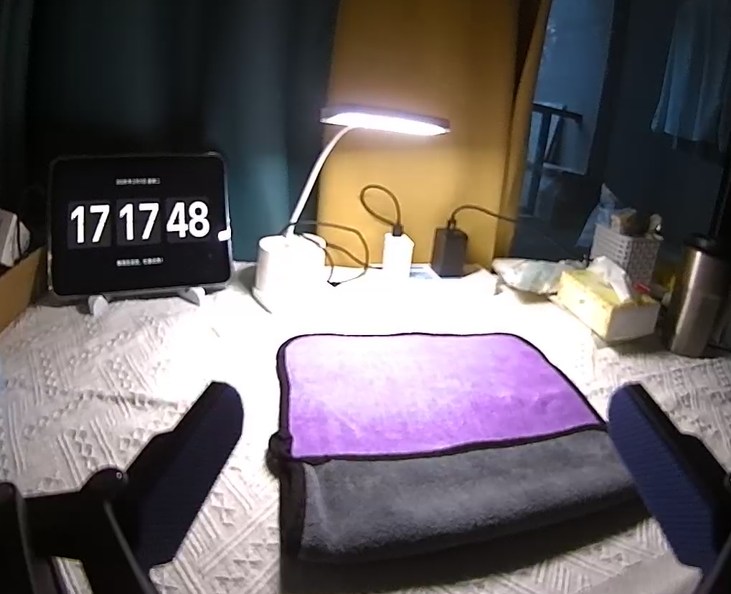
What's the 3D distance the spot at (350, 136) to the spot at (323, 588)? That's roughly 53.9 cm.
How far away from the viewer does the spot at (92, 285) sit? I'd estimate 47.7 cm.
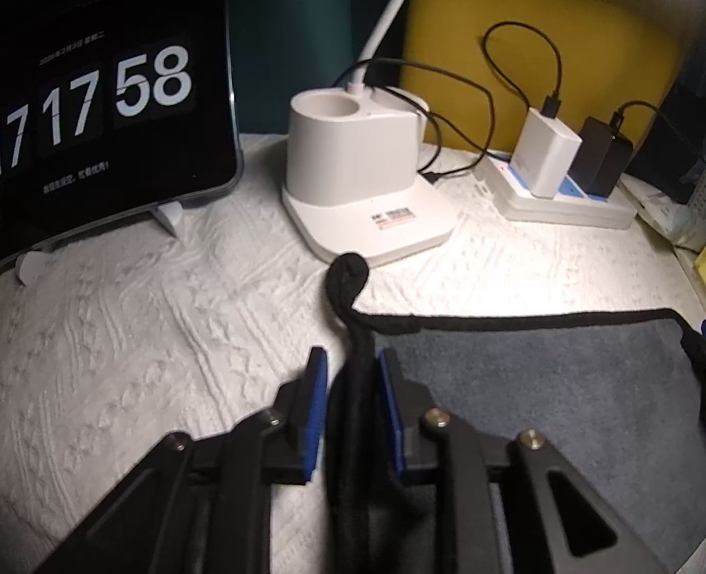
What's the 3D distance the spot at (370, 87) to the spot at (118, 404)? That's roughly 23.0 cm.
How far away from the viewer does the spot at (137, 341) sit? I'd estimate 13.0 cm.
